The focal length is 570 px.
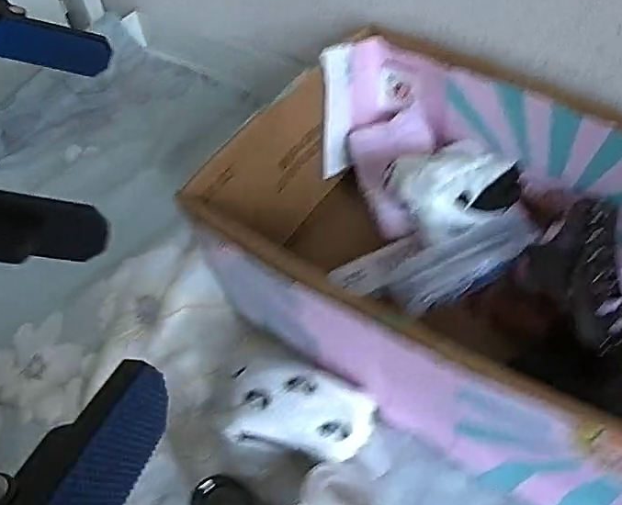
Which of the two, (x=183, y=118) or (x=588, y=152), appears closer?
(x=588, y=152)

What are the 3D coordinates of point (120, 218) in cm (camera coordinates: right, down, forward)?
(-15.3, -2.5, 43.6)

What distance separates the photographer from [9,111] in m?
0.51

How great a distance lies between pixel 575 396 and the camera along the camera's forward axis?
241mm

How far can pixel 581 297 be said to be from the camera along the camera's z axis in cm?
24.1

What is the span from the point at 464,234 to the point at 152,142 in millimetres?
298

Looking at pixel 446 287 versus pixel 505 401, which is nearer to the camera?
pixel 505 401

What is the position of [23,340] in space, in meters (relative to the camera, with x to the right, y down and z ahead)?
(-0.209, 0.066, 0.369)

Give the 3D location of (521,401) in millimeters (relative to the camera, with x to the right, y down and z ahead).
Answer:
(71, 53, 181)

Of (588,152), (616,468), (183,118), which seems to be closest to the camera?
(616,468)

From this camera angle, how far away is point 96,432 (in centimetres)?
8.5

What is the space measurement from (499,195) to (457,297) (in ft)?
0.20

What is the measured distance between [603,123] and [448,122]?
3.86 inches

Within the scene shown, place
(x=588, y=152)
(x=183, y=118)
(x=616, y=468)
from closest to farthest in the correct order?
(x=616, y=468)
(x=588, y=152)
(x=183, y=118)

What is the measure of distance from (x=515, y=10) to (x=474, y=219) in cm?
11.5

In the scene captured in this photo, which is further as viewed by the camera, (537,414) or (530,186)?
(530,186)

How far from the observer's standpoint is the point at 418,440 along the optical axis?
0.902 feet

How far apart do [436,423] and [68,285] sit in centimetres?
28.2

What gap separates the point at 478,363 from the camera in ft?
0.63

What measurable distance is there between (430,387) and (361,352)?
0.03 m

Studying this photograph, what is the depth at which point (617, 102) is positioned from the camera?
0.26 meters

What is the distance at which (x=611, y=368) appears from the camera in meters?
0.25

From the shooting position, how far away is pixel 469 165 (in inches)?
11.37
